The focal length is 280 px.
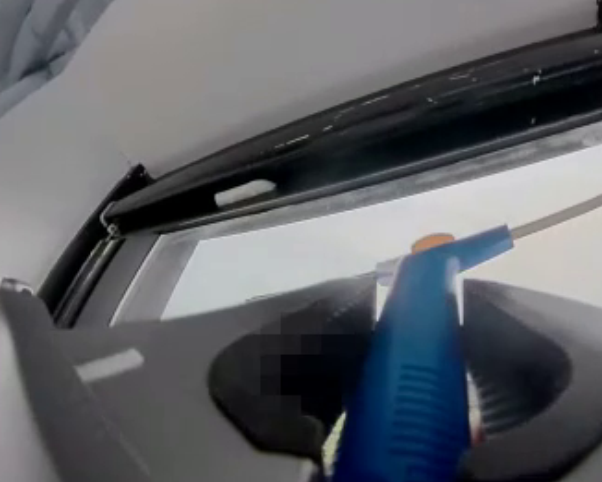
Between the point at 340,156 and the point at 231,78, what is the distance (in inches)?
9.75

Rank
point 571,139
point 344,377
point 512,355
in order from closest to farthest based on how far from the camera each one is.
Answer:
point 512,355 < point 344,377 < point 571,139

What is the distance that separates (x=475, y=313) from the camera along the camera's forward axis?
3.36 inches

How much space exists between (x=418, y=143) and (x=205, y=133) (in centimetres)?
39.5

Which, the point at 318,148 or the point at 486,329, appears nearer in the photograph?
the point at 486,329

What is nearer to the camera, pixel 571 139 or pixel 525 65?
pixel 525 65

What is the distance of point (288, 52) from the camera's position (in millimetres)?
312

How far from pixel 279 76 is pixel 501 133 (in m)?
0.30

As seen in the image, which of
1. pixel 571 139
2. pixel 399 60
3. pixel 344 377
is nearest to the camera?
pixel 344 377

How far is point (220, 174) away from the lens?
1.050 ft

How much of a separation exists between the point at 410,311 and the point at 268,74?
359 mm

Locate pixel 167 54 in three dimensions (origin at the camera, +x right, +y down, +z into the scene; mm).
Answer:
(-224, -252, 376)

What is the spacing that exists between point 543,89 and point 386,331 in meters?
0.20

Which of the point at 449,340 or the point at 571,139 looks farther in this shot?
the point at 571,139

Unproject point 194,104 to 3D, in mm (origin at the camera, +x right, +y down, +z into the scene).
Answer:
(-183, -201, 434)

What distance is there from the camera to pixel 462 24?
206mm

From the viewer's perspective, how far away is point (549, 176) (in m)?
0.18

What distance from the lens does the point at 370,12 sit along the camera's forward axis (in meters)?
0.23

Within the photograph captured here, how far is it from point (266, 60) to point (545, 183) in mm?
367

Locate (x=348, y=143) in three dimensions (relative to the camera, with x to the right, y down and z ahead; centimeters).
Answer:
(3.6, -8.1, 22.5)

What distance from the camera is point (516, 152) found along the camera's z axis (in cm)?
21.5

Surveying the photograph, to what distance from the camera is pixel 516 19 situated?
17.2 cm

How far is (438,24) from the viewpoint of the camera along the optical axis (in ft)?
0.71
